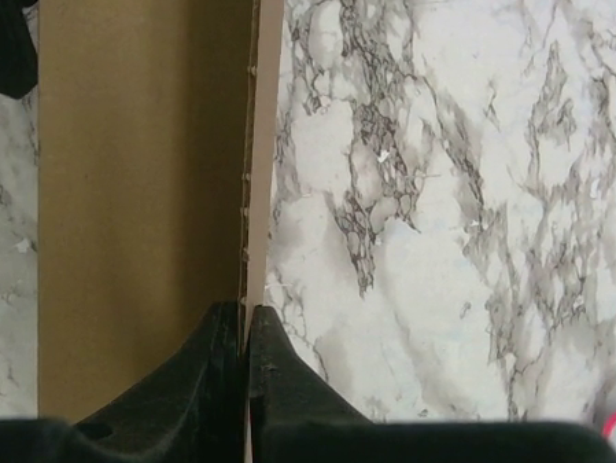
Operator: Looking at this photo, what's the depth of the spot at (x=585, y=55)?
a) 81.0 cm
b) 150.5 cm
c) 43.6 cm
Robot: c) 43.6 cm
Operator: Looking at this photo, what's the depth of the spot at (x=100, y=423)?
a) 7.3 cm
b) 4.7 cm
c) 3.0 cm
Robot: a) 7.3 cm
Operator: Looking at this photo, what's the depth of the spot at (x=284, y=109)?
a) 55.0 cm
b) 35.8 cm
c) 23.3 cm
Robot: b) 35.8 cm
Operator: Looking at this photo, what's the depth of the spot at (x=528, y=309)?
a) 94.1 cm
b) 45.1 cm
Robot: b) 45.1 cm
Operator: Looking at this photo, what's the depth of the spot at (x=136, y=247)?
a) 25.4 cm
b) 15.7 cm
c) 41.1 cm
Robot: b) 15.7 cm
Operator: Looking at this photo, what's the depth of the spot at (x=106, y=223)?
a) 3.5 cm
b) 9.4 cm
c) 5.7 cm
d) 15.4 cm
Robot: d) 15.4 cm
